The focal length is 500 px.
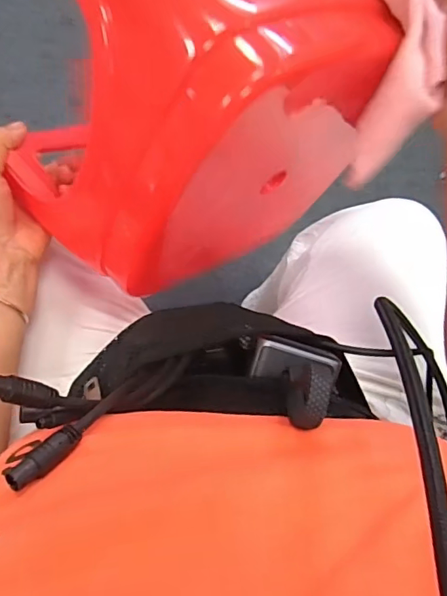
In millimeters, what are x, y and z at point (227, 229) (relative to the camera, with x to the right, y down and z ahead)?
(2, -58, 427)

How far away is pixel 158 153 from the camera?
0.886 feet

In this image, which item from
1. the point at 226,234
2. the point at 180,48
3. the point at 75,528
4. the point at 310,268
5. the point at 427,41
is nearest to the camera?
the point at 75,528

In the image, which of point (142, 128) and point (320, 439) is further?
point (142, 128)

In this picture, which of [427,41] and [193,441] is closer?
[193,441]

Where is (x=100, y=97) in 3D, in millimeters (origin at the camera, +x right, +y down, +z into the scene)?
(-69, -112, 271)

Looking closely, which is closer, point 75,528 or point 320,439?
point 75,528

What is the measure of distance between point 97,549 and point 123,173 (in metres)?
0.195

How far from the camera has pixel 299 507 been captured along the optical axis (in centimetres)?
19.4

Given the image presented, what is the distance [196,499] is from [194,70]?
199 millimetres

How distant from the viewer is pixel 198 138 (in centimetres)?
25.7

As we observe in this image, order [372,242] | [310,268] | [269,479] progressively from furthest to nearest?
1. [310,268]
2. [372,242]
3. [269,479]

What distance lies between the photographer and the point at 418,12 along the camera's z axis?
11.58 inches

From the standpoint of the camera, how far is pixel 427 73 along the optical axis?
305 mm

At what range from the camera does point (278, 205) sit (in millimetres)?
439

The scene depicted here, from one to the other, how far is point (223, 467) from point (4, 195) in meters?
0.271

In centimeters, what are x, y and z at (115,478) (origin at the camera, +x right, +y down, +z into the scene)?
(-4.3, 7.0, 19.7)

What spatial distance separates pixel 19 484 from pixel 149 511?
51 mm

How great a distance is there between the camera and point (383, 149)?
0.333m

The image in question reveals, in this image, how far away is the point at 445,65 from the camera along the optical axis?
301 millimetres

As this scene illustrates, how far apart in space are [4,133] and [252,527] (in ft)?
1.048

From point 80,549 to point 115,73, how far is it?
22.5 cm

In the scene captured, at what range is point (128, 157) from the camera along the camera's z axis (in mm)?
280
